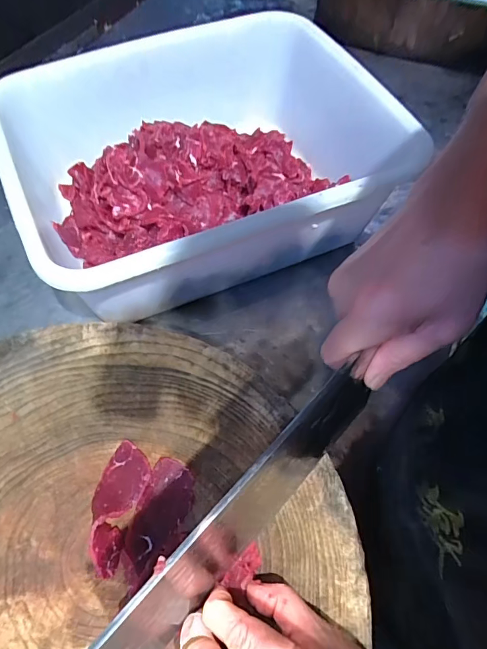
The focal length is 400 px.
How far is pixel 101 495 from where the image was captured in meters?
0.27

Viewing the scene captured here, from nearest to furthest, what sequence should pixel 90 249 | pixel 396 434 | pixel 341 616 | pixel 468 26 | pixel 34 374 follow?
pixel 341 616, pixel 396 434, pixel 34 374, pixel 90 249, pixel 468 26

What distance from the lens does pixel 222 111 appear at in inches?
26.80

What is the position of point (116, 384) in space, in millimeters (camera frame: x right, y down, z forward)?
(-110, 53, 335)

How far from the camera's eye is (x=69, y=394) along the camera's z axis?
0.33m

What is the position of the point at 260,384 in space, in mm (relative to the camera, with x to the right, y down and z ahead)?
(14, 53, 346)

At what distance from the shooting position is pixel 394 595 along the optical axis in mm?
288

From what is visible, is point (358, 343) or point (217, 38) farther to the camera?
point (217, 38)

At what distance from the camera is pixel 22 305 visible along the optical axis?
498mm

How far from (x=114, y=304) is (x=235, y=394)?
18.7 cm

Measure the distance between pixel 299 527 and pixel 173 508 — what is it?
0.09m

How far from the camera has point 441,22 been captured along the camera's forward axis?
2.466ft

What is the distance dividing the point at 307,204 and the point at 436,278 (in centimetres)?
23.8

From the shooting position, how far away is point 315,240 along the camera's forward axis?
0.51 m

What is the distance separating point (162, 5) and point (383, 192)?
69.4 cm

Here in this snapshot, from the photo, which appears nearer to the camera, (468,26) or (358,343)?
(358,343)

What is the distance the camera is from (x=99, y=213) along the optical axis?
50.0 centimetres

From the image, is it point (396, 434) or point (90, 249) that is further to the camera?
point (90, 249)

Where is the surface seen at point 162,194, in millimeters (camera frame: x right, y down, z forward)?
(-98, -150, 490)

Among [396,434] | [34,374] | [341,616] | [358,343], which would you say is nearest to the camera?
[358,343]

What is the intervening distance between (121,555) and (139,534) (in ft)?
0.06

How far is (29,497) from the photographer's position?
275mm

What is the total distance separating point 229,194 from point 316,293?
0.17m
